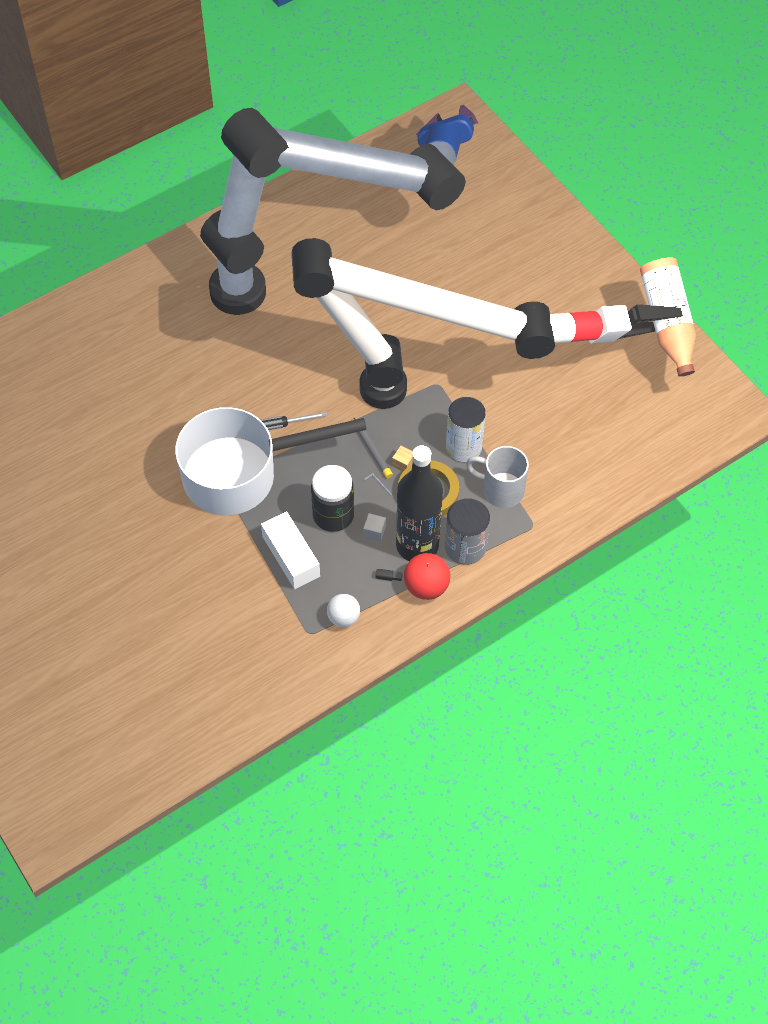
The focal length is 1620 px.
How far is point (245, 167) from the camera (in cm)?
281.9
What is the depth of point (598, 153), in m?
4.516
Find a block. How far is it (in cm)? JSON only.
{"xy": [402, 458], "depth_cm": 291.1}
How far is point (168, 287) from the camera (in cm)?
314.0
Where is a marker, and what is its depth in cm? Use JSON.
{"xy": [375, 453], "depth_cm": 293.4}
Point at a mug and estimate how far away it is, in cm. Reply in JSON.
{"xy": [502, 475], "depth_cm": 292.5}
